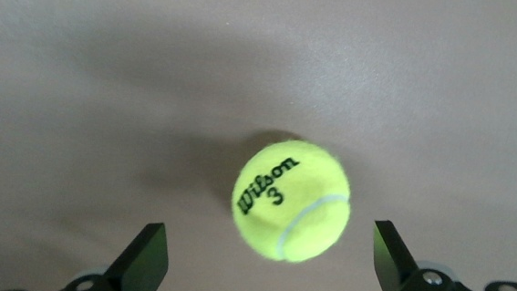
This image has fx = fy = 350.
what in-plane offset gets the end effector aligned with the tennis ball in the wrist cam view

0.9cm to the right, 0.3cm up.

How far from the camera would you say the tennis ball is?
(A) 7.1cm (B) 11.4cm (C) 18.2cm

C

